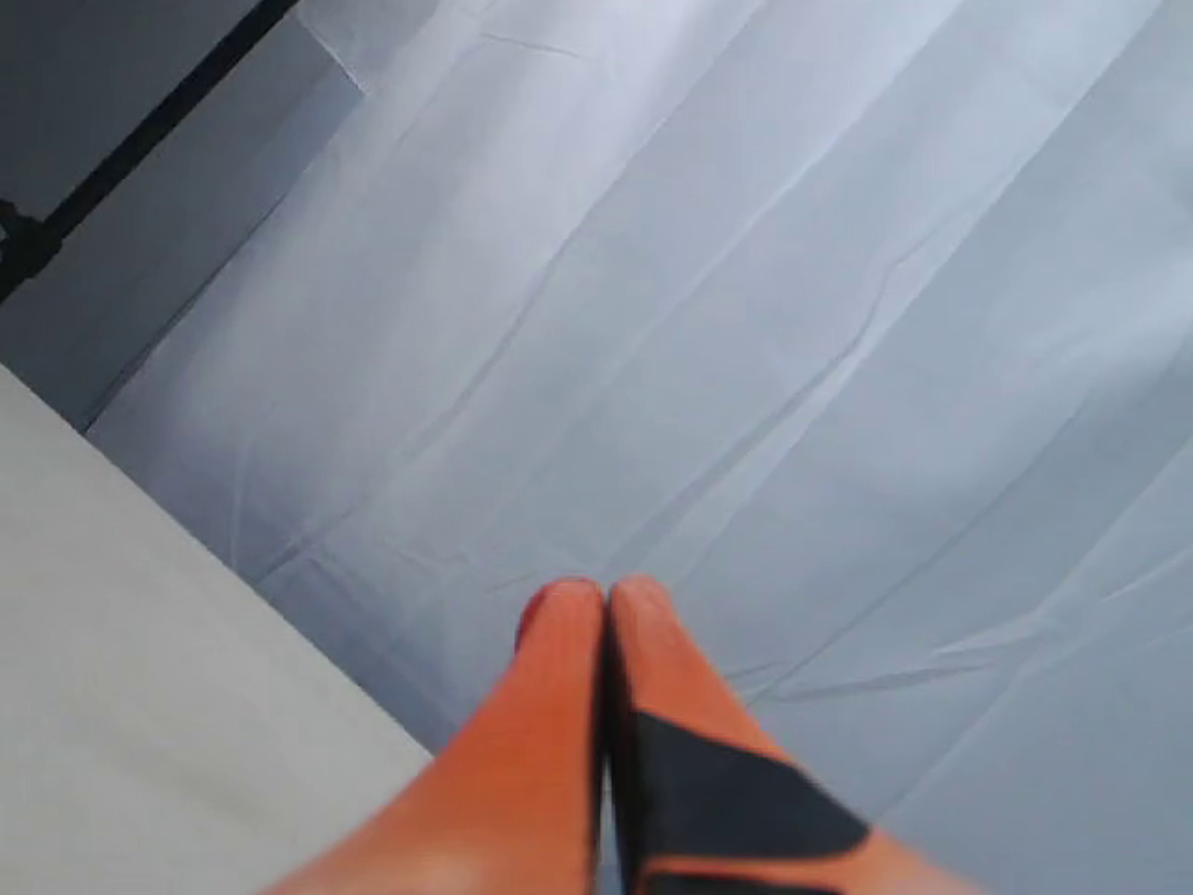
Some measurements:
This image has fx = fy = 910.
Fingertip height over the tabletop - 28 cm
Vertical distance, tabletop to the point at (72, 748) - 0 cm
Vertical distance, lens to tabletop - 30 cm
